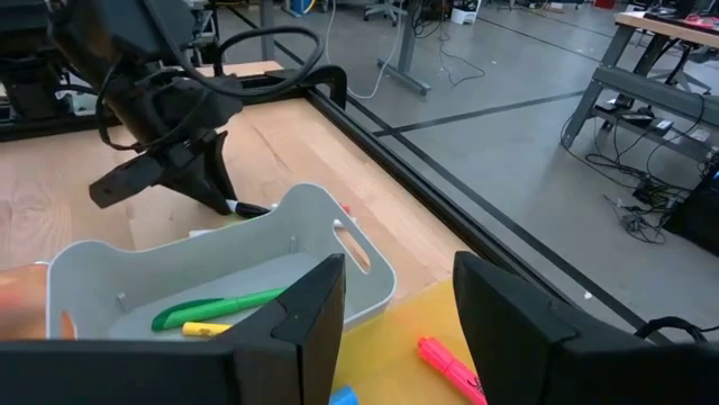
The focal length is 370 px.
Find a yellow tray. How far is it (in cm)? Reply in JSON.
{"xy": [392, 336], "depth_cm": 26.0}
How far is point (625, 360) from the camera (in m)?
0.045
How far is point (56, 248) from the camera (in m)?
0.331
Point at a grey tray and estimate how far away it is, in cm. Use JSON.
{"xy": [258, 253], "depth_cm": 33.0}
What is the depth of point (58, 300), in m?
0.212
